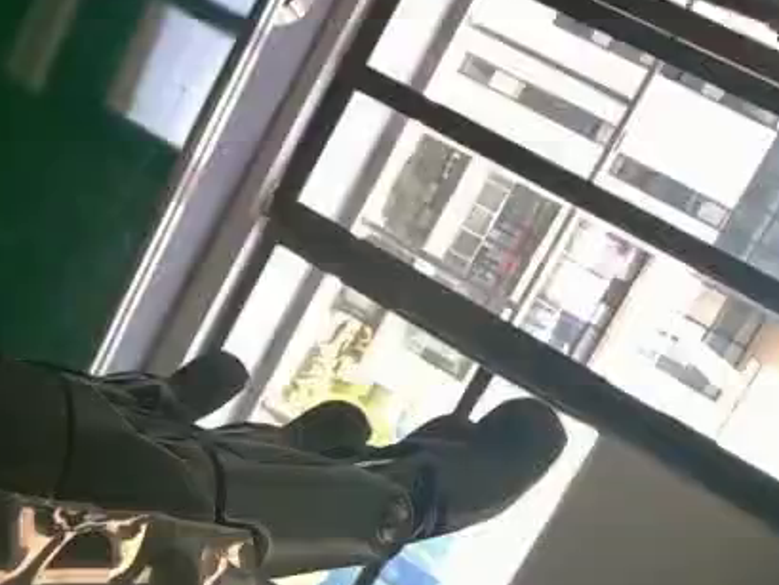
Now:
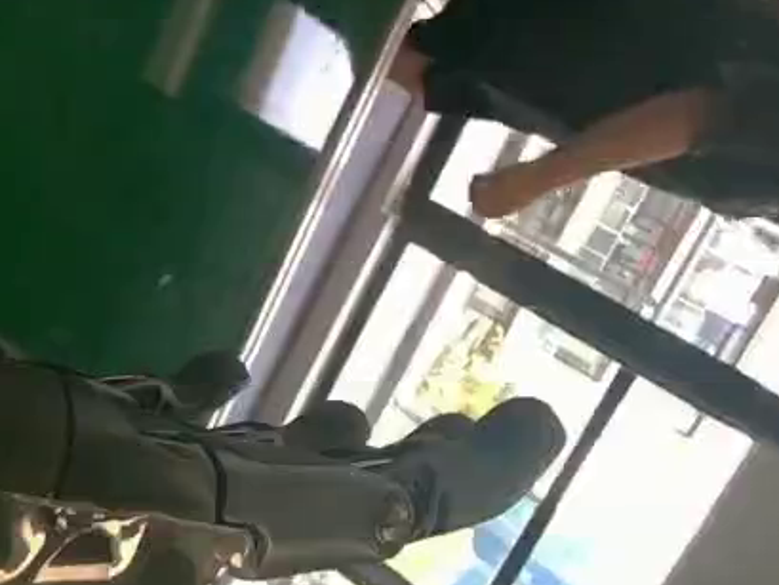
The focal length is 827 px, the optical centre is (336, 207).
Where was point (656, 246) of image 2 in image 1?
[516, 250]
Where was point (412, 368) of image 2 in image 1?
[280, 370]
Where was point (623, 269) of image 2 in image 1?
[486, 272]
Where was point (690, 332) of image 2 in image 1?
[546, 332]
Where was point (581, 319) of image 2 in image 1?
[445, 320]
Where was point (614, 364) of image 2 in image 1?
[474, 364]
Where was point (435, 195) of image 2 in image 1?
[303, 198]
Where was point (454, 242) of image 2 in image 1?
[322, 245]
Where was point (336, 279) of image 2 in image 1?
[204, 281]
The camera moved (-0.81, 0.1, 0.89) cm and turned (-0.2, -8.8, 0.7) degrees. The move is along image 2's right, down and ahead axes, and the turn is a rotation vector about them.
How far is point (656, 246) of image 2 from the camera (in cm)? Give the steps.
In image 1: (516, 250)
Lens distortion: small
Without the rotation = (516, 250) rotated by (0.2, 8.8, -0.7) degrees = (655, 246)
Shift in x = 655 − 656 = -1 px, too small to triangulate
Depth by eye ≈ 281.8 cm
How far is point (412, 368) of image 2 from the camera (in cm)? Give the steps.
In image 1: (280, 370)
Lens distortion: small
Without the rotation = (280, 370) rotated by (0.2, 8.8, -0.7) degrees = (409, 367)
Shift in x = 409 − 412 = -3 px, too small to triangulate
Depth by eye ≈ 322.7 cm
